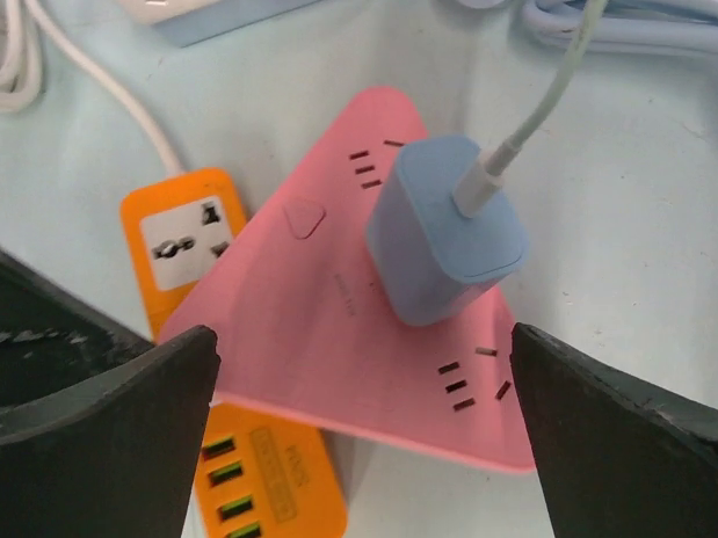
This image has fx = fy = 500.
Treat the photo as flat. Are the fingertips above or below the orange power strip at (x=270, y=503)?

Above.

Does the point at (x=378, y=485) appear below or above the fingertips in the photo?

Below.

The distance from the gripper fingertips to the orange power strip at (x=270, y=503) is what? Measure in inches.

3 in.

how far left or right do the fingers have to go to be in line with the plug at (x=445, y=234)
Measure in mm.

Right: 21 mm.

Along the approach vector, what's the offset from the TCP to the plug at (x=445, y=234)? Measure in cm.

1 cm.

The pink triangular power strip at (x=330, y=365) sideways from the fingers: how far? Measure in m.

Left: 0.01 m.

